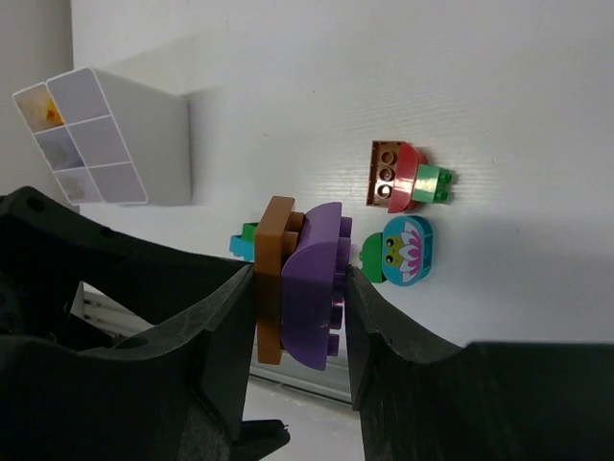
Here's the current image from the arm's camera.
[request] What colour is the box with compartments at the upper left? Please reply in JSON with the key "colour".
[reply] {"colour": "white"}
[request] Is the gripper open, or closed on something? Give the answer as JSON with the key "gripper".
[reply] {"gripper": "closed on something"}
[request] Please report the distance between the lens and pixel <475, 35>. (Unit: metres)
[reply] 0.321 m from the camera.
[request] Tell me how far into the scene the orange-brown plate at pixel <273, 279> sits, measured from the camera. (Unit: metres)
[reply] Looks like 0.135 m.
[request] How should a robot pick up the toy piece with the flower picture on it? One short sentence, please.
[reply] Grip it gently by its sides so that it doesn't slip or knock the pieces nearby.
